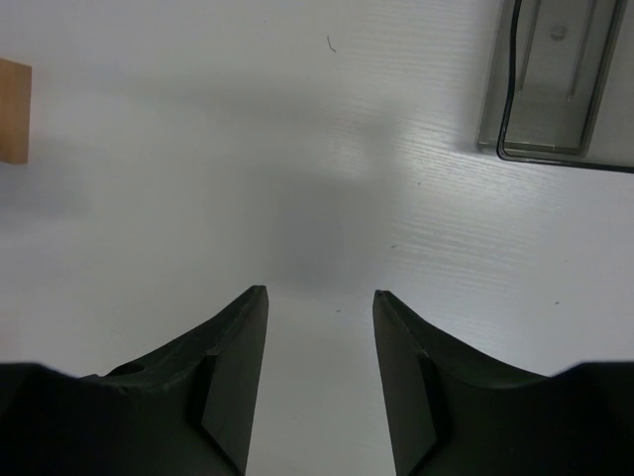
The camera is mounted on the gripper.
> Estimate how far from the lens point [173, 29] is.
(a) 11 in
(b) 6 in
(c) 3 in
(d) 20 in
(a) 11 in
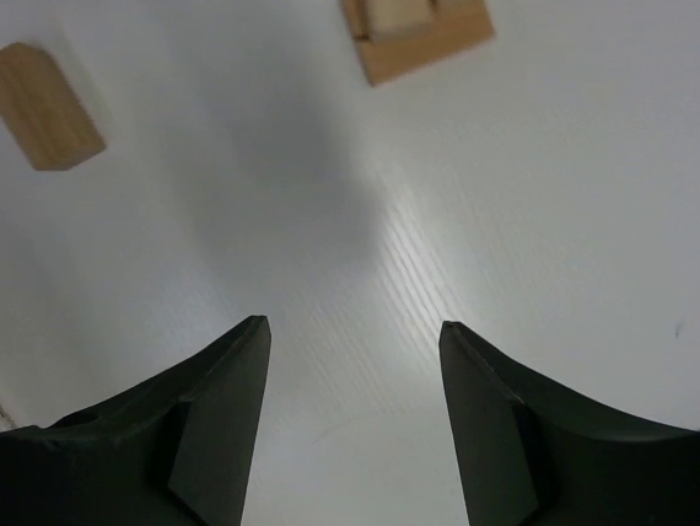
> Estimate how far from the lens point [391, 331] is.
(a) 3 in
(b) 6 in
(c) 12 in
(c) 12 in
